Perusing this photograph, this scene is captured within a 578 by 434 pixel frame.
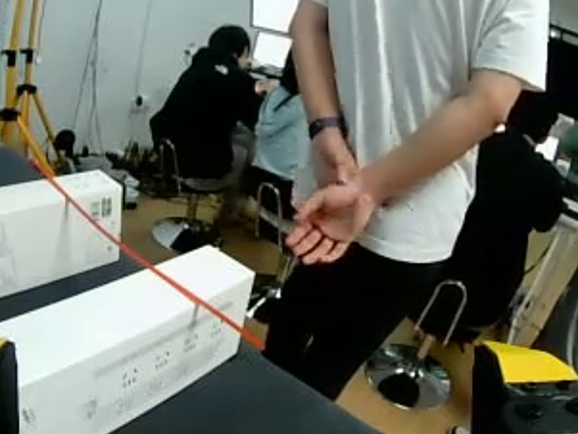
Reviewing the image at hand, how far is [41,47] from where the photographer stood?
1979 mm

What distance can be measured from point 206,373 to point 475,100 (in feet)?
1.661

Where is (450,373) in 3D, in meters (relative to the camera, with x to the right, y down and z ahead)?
(0.707, 0.687, 1.570)

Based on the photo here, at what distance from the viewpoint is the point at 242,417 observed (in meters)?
0.342

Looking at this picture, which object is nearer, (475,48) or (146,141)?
(475,48)

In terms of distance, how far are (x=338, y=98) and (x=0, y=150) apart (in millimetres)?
709

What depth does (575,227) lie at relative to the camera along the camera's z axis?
4.327 ft

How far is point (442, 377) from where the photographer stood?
1494 millimetres

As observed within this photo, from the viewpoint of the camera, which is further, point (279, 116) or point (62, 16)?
point (62, 16)

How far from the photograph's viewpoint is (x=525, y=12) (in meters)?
0.488

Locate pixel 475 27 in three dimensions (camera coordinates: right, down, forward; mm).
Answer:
(296, -280, 528)

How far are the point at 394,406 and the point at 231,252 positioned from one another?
114.1 cm

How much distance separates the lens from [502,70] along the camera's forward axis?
51.5 centimetres

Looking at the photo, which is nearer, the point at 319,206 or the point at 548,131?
the point at 319,206

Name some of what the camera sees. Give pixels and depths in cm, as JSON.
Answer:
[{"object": "white box", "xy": [104, 367], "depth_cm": 24.6}]

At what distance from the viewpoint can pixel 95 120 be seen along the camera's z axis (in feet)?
8.382

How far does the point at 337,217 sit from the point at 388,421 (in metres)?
1.053

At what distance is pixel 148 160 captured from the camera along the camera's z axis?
269.2 cm
